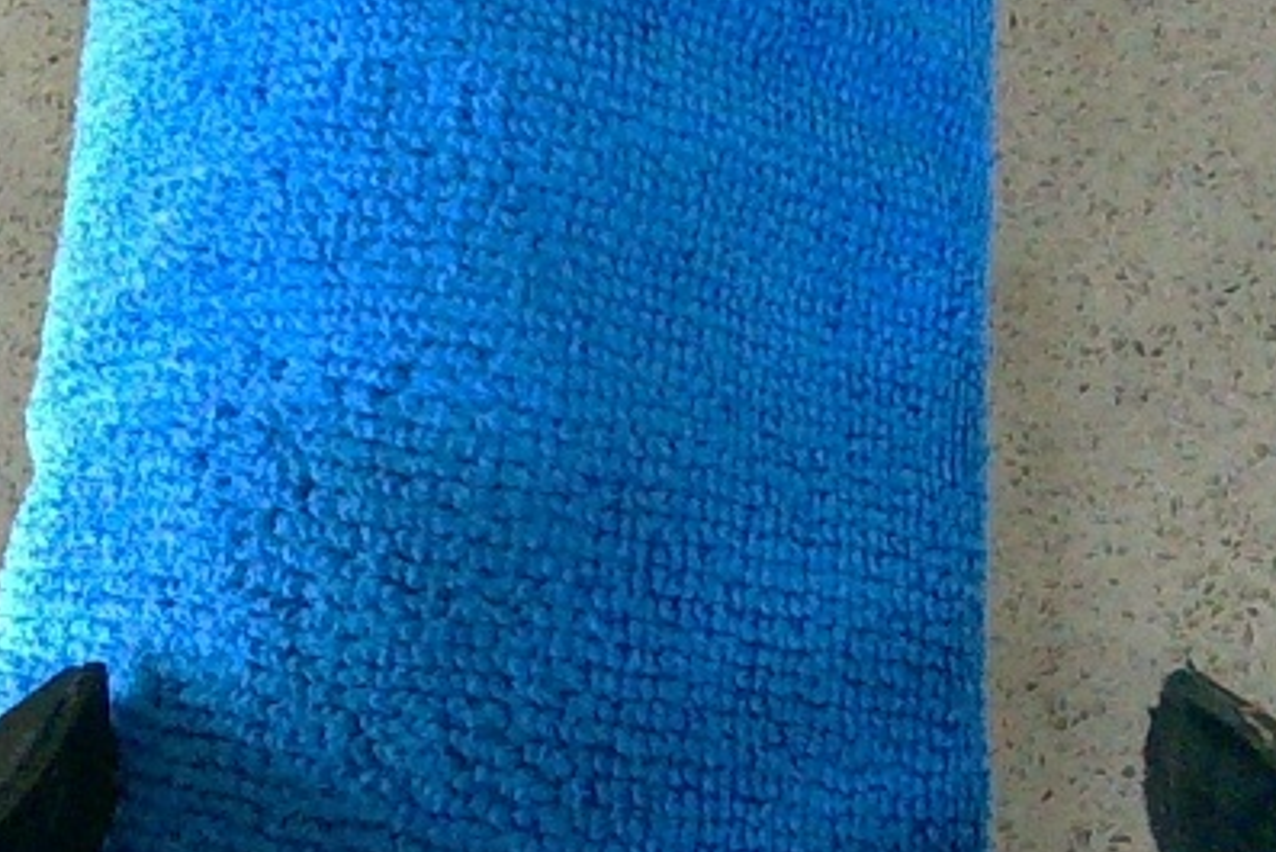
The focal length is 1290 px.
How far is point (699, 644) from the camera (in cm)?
9.8
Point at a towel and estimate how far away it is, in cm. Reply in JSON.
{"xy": [506, 400], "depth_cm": 9.7}
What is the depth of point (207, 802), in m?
0.093
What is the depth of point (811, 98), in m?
0.115
